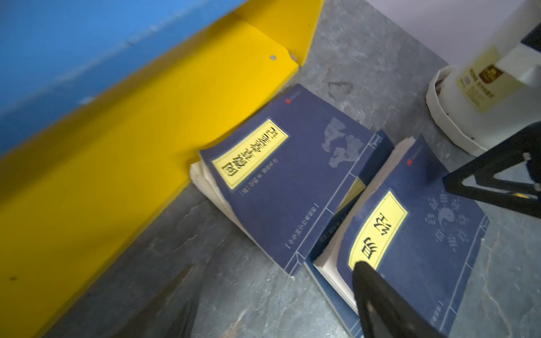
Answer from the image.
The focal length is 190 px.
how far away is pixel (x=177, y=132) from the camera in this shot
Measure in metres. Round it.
Approximately 0.21m
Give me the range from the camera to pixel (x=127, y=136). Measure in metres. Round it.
Approximately 0.20m
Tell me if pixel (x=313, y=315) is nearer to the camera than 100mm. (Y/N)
N
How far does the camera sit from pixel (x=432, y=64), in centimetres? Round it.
Approximately 34cm
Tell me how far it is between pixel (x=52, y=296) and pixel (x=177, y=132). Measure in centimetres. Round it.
Approximately 16cm
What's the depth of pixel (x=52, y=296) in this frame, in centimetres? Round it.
Approximately 15cm
